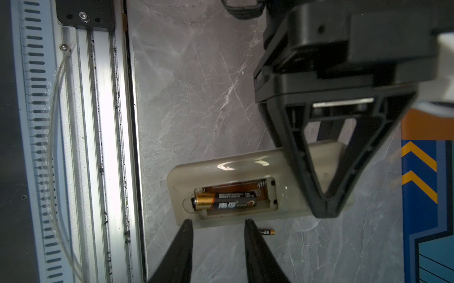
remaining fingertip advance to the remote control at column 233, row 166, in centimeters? approx. 2.8 centimeters
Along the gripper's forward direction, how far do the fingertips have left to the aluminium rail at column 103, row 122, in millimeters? approx. 176 millimeters
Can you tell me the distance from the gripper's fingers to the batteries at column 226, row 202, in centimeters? approx. 1.9 centimeters
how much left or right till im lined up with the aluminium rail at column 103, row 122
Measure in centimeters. 18.5 centimeters to the left
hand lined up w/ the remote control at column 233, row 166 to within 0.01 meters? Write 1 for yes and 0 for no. 0
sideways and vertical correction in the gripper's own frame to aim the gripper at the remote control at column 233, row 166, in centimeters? 1.0 centimeters to the right, then 2.1 centimeters up
